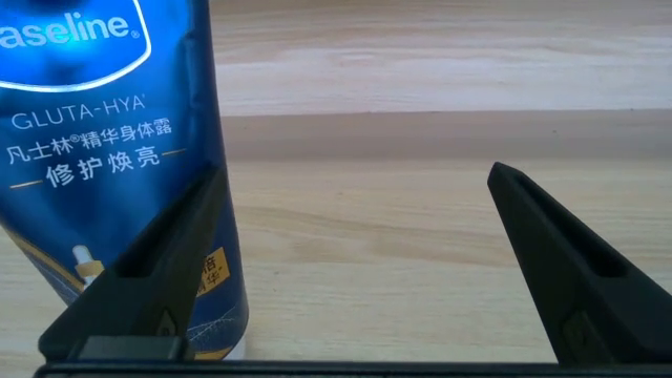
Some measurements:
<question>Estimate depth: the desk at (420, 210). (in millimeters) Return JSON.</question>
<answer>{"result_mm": 289}</answer>
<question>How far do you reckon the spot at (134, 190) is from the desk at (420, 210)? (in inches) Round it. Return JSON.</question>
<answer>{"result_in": 9}</answer>
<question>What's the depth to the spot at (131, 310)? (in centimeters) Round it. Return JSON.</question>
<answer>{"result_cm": 7}</answer>
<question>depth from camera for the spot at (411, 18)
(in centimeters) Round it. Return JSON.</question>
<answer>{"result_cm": 41}</answer>
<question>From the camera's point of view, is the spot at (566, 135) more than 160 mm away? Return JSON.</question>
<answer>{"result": true}</answer>
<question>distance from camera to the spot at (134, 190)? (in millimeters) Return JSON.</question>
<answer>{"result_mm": 109}</answer>
